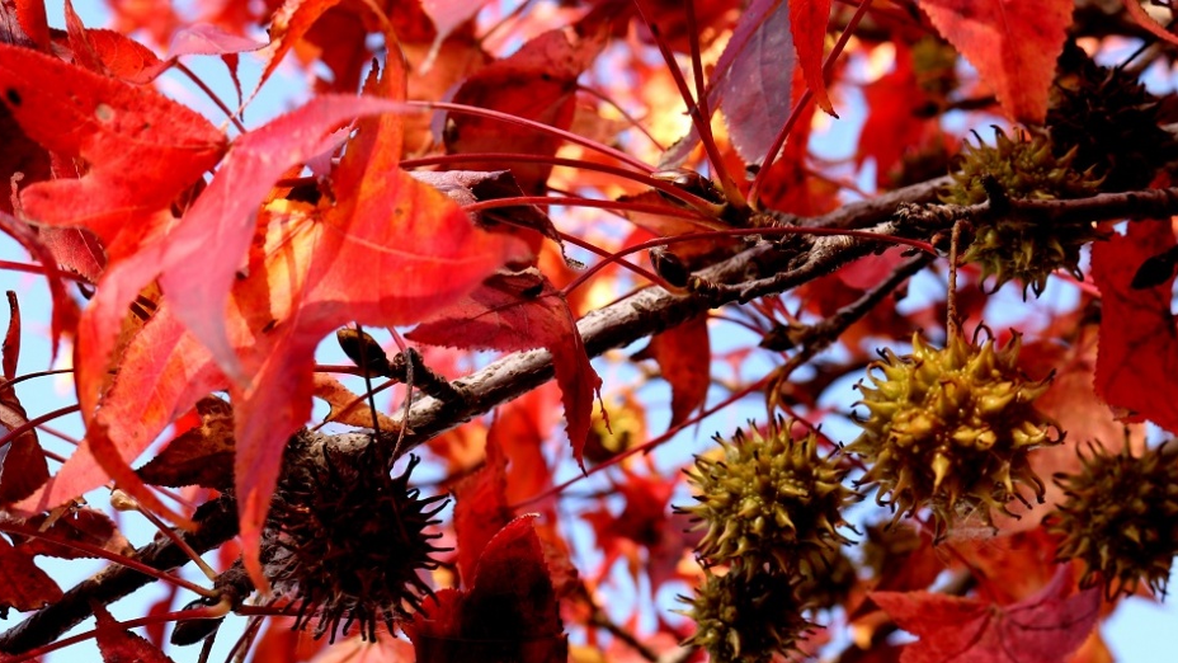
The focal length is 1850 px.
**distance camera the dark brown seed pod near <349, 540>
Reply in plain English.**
Its depth is about 26.8 cm.

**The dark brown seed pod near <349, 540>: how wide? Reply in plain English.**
It's about 2.9 cm across.

